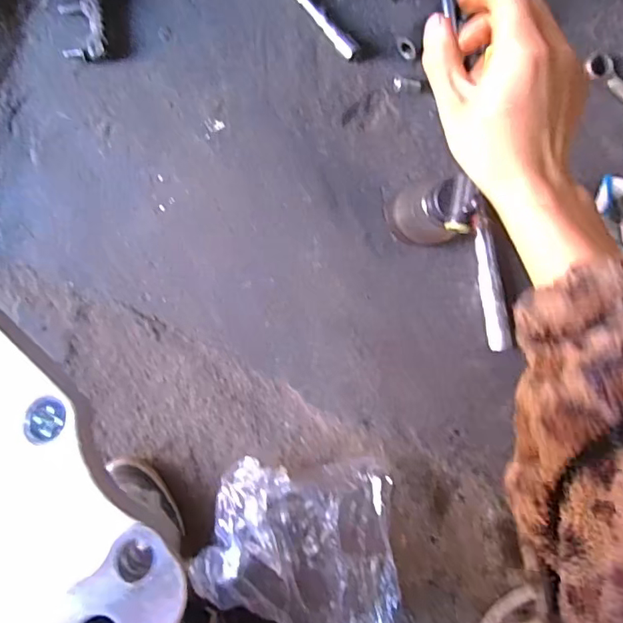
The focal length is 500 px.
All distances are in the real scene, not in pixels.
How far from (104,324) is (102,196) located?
6.36 inches

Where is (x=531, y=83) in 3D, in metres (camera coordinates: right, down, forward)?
(0.123, -0.131, 0.288)

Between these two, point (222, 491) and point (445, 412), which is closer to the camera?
point (222, 491)

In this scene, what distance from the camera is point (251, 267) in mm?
587

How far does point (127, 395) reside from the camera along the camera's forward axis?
0.623m

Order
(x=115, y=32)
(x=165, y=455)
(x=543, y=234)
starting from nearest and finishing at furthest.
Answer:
(x=543, y=234) → (x=115, y=32) → (x=165, y=455)

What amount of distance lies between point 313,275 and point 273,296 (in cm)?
5.4

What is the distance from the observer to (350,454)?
0.639m

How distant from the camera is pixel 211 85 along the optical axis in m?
0.558

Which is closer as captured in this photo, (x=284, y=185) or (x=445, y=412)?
(x=284, y=185)

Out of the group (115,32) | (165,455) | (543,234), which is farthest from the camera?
(165,455)

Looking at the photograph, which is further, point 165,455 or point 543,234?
point 165,455

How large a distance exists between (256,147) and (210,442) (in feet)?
1.182

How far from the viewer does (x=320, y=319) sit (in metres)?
0.593

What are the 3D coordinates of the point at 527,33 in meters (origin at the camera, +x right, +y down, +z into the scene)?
(0.120, -0.157, 0.282)

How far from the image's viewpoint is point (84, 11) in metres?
0.529

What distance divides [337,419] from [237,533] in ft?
0.559

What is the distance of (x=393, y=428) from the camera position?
0.637 metres

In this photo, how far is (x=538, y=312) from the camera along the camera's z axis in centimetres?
27.7

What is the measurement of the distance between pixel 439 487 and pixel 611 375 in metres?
0.428

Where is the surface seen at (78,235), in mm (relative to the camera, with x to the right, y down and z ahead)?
(-296, -95, 600)

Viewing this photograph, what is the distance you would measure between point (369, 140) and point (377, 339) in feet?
0.761

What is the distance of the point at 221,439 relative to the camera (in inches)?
24.77
